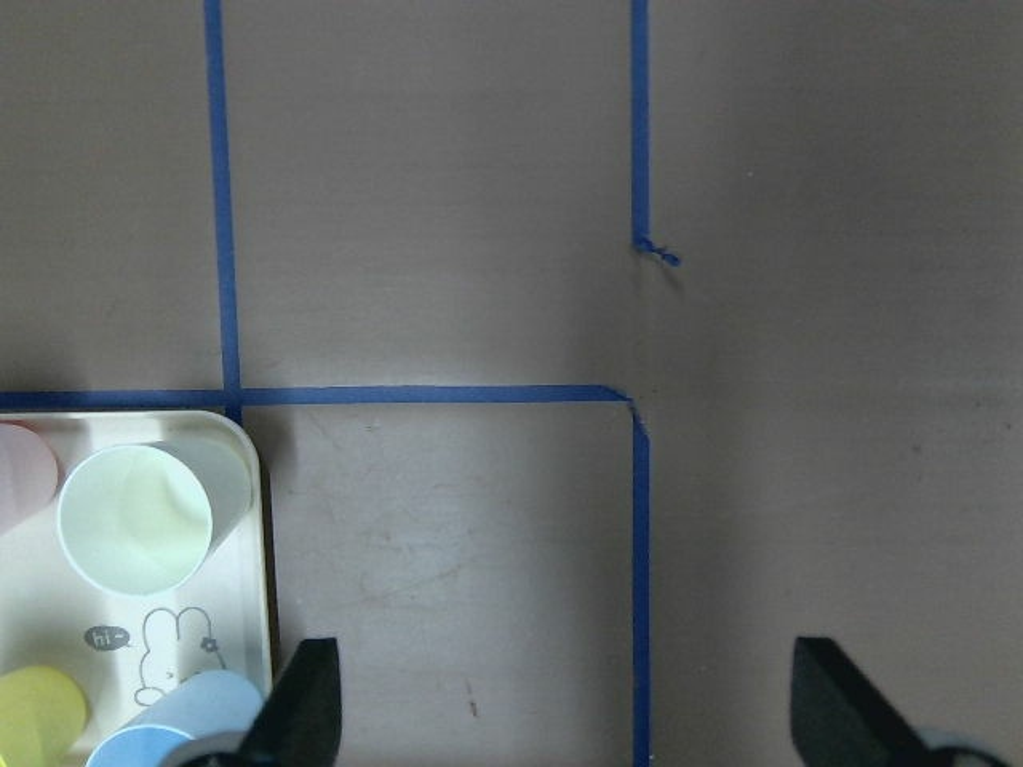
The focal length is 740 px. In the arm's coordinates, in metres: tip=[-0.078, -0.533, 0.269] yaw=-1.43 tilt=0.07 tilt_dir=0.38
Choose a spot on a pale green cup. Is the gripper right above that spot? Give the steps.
Pale green cup: at (136, 515)
Where the gripper would land: (548, 462)
Gap right in the picture ≈ -0.245 m
Gap up in the picture ≈ -0.026 m
Picture right, in the arm's axes = (cos(yaw), sin(yaw)) = (cos(-1.43), sin(-1.43)) = (0.140, -0.990)
Picture up, in the arm's axes = (-sin(yaw), cos(yaw)) = (0.990, 0.140)
Move = gap right × picture right + gap up × picture up = -0.245 × (0.140, -0.990) + (-0.026) × (0.990, 0.140) = (-0.060, 0.239) m
Goal = tip + move = (-0.078, -0.533) + (-0.060, 0.239) = (-0.138, -0.294) m
Distance to move = √((-0.060)² + 0.239²) = 0.246 m
Lined up (within 0.02 m)? 0.246 ≥ 0.02, so no
